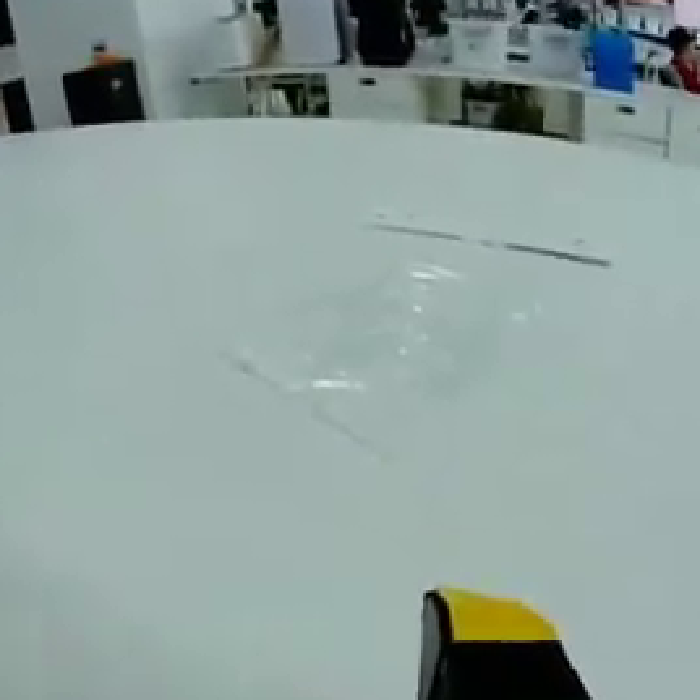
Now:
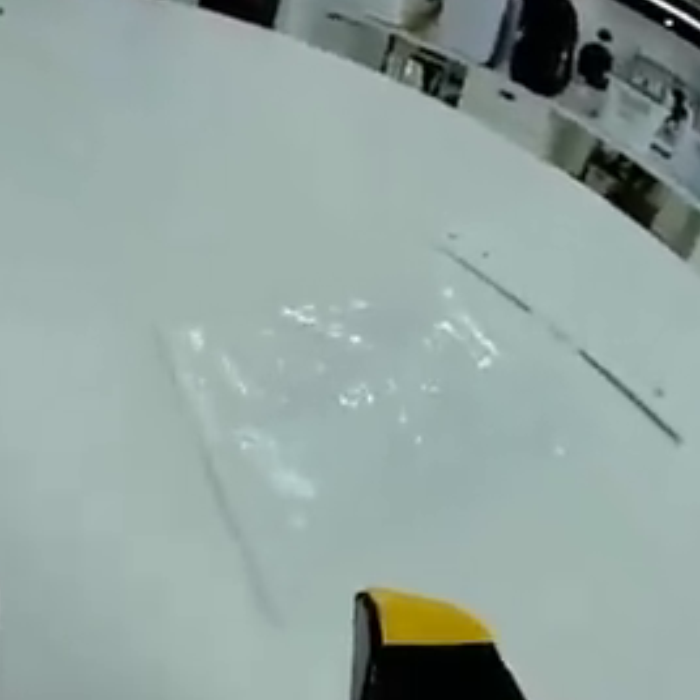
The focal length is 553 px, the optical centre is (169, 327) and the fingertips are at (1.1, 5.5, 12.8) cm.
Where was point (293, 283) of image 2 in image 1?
[275, 299]
